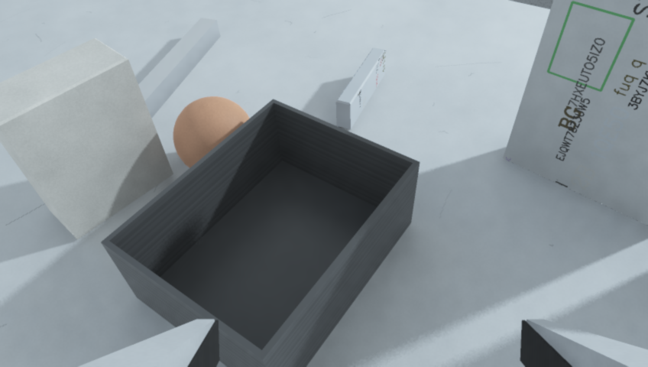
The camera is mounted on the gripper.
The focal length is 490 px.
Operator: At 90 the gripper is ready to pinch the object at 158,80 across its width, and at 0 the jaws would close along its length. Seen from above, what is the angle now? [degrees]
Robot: 73°
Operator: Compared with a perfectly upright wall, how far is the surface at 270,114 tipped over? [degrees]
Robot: 0°
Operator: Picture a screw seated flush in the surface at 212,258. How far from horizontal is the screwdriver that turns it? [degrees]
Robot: 90°
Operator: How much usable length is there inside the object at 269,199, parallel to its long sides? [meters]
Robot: 0.095 m
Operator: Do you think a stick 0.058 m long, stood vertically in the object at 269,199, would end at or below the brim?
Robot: no
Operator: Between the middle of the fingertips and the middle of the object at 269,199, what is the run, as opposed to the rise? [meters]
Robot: 0.076 m
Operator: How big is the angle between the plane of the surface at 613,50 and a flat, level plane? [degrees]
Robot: 90°
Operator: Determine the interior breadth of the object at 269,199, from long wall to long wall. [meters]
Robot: 0.073 m
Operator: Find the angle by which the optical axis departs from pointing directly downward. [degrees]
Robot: 42°
